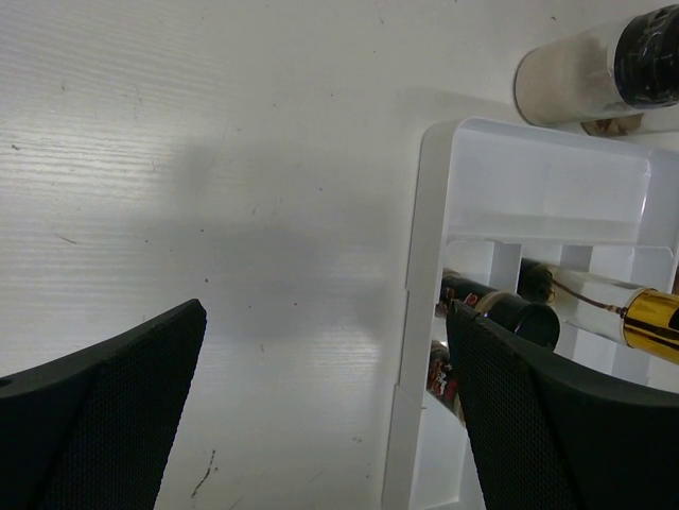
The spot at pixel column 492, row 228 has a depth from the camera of 359 mm.
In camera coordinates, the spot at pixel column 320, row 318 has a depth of 321 mm.
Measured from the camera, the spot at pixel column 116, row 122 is 249 mm away.
